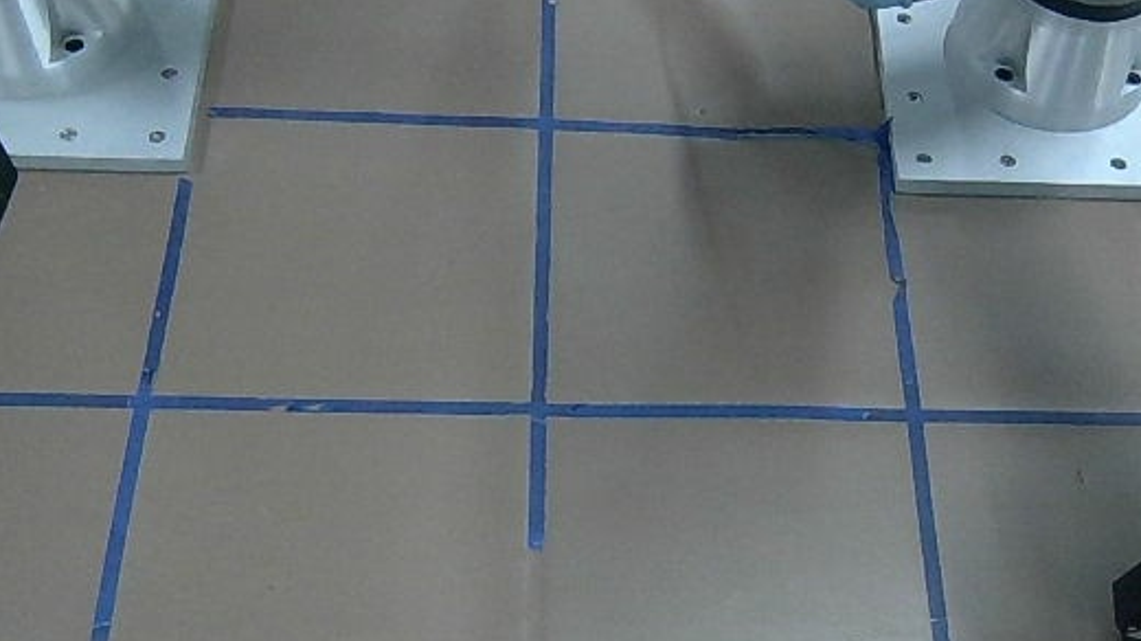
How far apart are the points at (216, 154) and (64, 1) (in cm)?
13.8
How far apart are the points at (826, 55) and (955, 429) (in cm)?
33.7
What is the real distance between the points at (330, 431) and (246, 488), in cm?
6.3
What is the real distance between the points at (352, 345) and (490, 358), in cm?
9.0
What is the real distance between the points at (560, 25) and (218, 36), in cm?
25.1
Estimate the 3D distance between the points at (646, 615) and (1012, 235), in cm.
39.1
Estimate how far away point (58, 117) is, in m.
1.057
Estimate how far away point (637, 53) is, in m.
1.135
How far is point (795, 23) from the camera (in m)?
1.150
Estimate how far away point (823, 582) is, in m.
0.917
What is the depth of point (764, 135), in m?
1.096
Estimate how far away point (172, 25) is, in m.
1.104
